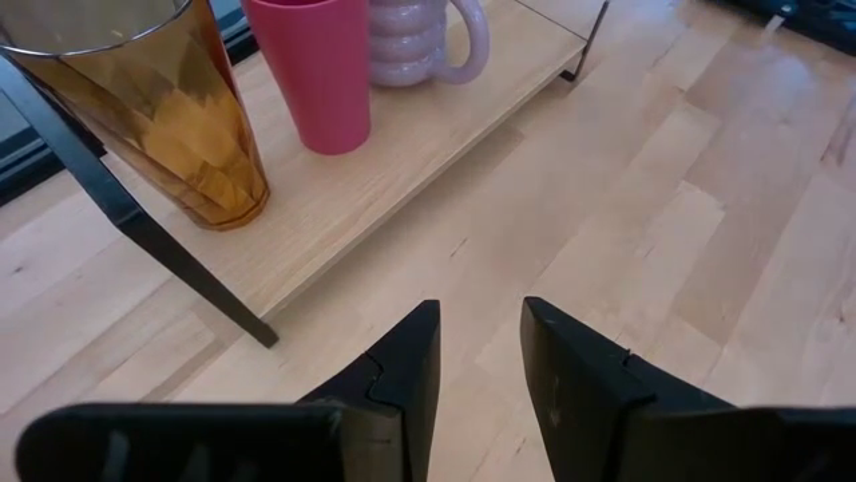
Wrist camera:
Prompt: If the gripper stays put, does the light purple mug near (396, 46) need to shift left to align with it? (yes/no)
Response: no

Prompt: closer to the fingertips — the red cup near (310, 32) or the amber tumbler near (126, 58)?
Response: amber tumbler

Prompt: Depth relative to the camera, the light purple mug near (396, 46) vs the amber tumbler near (126, 58): closer or farther?
Response: farther

